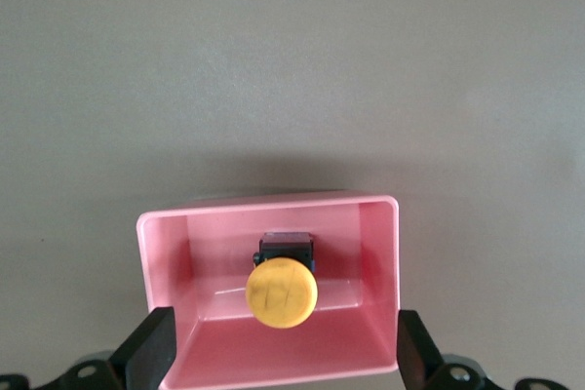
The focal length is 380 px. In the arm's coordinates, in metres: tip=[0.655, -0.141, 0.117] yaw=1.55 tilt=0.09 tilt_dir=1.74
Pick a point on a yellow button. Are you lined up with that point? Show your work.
Yellow button: pixel (280, 292)
Spot straight below the gripper: (287, 287)
Offset right in the picture ≈ -0.004 m
Offset up in the picture ≈ -0.002 m
Picture right, in the arm's axes = (cos(yaw), sin(yaw)) = (cos(1.55), sin(1.55)) = (0.021, 1.000)
Picture up, in the arm's axes = (-sin(yaw), cos(yaw)) = (-1.000, 0.021)
Move = offset right · picture right + offset up · picture up = -0.004 · (0.021, 1.000) + (-0.002) · (-1.000, 0.021) = (0.002, -0.004) m
Target = tip + move = (0.655, -0.141) + (0.002, -0.004) = (0.657, -0.145) m
Length of the move = √(0.002² + (-0.004)²) = 0.004 m
Lined up (within 0.02 m)? 0.004 < 0.02, so yes
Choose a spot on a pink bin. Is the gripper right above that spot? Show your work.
Pink bin: pixel (198, 246)
Spot straight below the gripper: (287, 287)
Offset right in the picture ≈ -0.063 m
Offset up in the picture ≈ 0.003 m
Picture right, in the arm's axes = (cos(yaw), sin(yaw)) = (cos(1.55), sin(1.55)) = (0.021, 1.000)
Picture up, in the arm's axes = (-sin(yaw), cos(yaw)) = (-1.000, 0.021)
Move = offset right · picture right + offset up · picture up = -0.063 · (0.021, 1.000) + 0.003 · (-1.000, 0.021) = (-0.004, -0.063) m
Target = tip + move = (0.655, -0.141) + (-0.004, -0.063) = (0.651, -0.204) m
Length of the move = √((-0.004)² + (-0.063)²) = 0.063 m
Lined up (within 0.02 m)? 0.063 ≥ 0.02, so no
